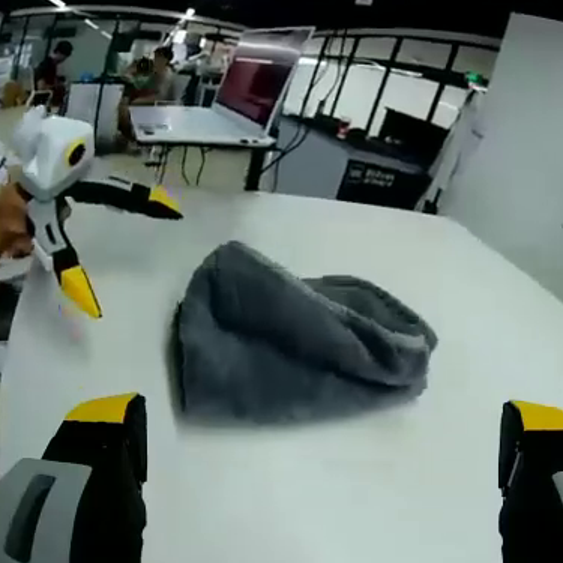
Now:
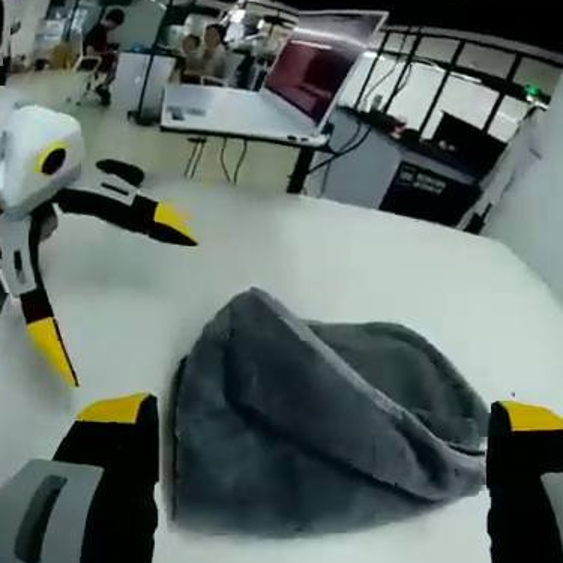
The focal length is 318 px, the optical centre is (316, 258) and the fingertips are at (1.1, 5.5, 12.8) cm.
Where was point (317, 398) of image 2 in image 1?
[285, 308]
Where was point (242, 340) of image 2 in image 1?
[224, 275]
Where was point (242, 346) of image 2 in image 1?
[224, 279]
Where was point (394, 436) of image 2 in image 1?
[347, 333]
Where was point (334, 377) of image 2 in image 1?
[298, 294]
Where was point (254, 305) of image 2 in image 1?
[233, 251]
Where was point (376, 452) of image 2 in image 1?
[335, 347]
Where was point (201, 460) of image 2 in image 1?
[201, 358]
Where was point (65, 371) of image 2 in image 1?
[92, 307]
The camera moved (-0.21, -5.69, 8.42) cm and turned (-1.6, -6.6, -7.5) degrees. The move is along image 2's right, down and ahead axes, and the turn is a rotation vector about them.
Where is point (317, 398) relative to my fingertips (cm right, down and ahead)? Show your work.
Same point in image 1: (285, 308)
Lens distortion: too large to triangulate
Depth by eye ≈ 18.1 cm
Right of the camera ≈ 0.0 cm
Down from the camera ≈ 8.6 cm
From the fingertips = (right, down, depth) - fingertips = (0.0, 8.6, 18.1) - (1.1, 5.5, 12.8) = (-1.1, 3.1, 5.3) cm
Is that point where the fingertips would close? no
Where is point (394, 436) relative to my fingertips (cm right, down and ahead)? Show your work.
Same point in image 1: (347, 333)
Lens distortion: too large to triangulate
Depth by eye ≈ 17.7 cm
Right of the camera ≈ 4.9 cm
Down from the camera ≈ 11.4 cm
From the fingertips = (right, down, depth) - fingertips = (4.9, 11.4, 17.7) - (1.1, 5.5, 12.8) = (3.8, 5.9, 4.9) cm
Is that point where the fingertips would close? no
